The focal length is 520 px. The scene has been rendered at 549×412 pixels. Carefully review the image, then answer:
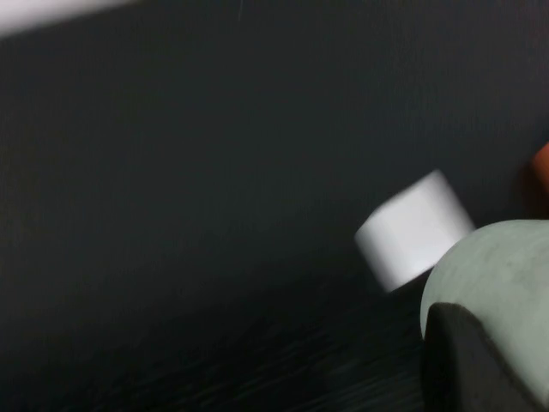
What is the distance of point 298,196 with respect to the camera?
303 mm

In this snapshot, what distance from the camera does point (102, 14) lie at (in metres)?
0.34

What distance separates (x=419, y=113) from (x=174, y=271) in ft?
0.57

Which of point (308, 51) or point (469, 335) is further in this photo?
point (308, 51)

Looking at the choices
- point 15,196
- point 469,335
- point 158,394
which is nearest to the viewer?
point 469,335

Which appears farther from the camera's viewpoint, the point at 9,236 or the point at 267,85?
the point at 267,85

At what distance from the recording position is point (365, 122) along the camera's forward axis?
317mm

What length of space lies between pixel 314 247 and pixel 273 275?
0.03 meters

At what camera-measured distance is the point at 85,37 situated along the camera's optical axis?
1.099 feet

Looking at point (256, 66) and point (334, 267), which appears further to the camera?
point (256, 66)

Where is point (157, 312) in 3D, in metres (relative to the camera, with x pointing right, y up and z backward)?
(-0.064, -0.055, -0.283)

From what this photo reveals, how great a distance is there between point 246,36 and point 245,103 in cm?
4.8

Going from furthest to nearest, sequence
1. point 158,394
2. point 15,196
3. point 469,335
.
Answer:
point 15,196 → point 158,394 → point 469,335

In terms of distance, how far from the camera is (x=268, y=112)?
0.32m

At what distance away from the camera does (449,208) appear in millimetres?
300

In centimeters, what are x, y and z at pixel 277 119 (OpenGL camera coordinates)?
(0.1, 5.6, -31.8)

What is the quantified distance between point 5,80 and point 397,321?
0.904 feet

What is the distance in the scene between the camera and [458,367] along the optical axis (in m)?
0.09

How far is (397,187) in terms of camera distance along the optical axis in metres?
0.30

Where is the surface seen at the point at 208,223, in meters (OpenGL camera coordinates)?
(-0.039, -0.007, -0.298)

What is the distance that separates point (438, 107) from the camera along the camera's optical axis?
32.0 centimetres

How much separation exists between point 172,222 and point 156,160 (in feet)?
0.13

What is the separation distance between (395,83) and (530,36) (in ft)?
0.31
